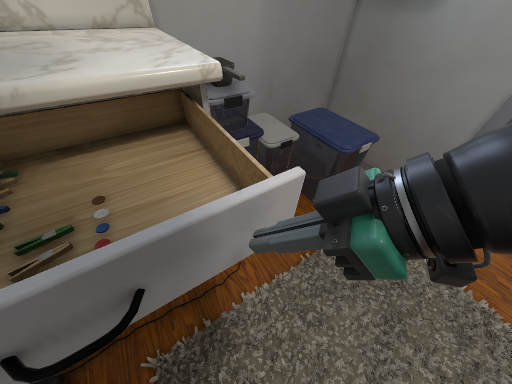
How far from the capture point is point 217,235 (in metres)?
0.25

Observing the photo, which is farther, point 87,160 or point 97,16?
point 97,16

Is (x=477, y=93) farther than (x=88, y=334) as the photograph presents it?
Yes

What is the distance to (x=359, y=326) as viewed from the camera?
86.5 cm

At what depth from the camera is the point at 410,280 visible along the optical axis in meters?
1.02

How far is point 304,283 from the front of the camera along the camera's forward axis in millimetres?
991

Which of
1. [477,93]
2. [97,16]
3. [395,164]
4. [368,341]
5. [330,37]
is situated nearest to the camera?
[97,16]

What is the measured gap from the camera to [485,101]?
96.0 cm

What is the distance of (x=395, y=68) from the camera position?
121.5 cm

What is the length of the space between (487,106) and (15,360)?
5.486ft

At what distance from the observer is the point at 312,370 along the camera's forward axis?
0.76 m

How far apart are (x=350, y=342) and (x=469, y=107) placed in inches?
51.24

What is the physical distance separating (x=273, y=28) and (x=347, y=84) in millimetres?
744

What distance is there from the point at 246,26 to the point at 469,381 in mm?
1829

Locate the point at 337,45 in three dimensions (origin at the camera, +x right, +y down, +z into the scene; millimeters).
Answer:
(581, -1044, 1391)

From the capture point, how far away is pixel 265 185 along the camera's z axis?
0.25 meters

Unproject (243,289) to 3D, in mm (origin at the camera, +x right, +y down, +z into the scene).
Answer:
(-62, 483, 967)

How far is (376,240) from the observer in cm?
11.5

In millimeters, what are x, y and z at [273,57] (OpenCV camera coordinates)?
(107, -819, 1188)

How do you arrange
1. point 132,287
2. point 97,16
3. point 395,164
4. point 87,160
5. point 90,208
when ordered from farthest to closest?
point 395,164 → point 97,16 → point 87,160 → point 90,208 → point 132,287

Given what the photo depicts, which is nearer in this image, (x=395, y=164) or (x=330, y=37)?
(x=330, y=37)

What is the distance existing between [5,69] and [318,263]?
1.23m

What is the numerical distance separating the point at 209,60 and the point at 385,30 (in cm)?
133.8
